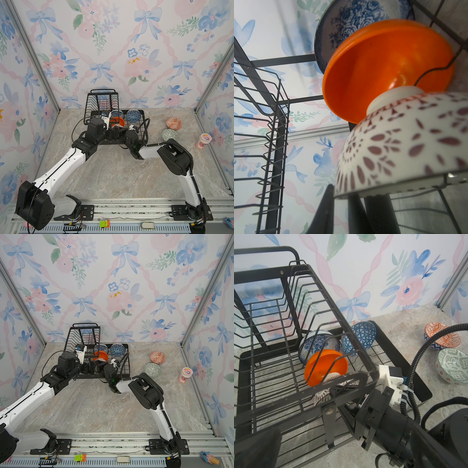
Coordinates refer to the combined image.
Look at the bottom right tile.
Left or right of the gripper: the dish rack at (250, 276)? left
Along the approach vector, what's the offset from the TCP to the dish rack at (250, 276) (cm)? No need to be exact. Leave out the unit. 22
